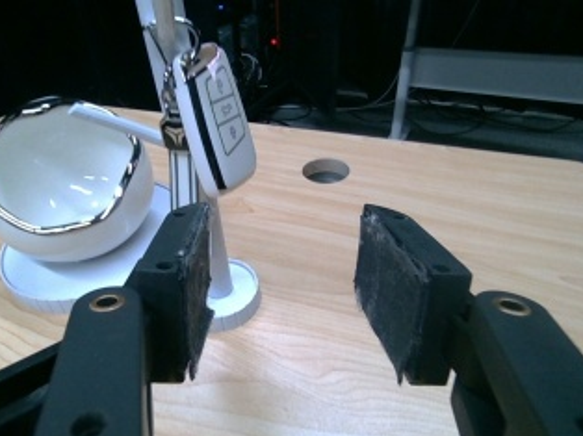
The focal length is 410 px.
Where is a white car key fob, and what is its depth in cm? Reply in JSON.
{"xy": [221, 145], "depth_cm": 18.5}
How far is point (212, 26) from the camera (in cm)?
156.7
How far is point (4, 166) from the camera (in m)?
0.33
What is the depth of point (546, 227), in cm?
33.1
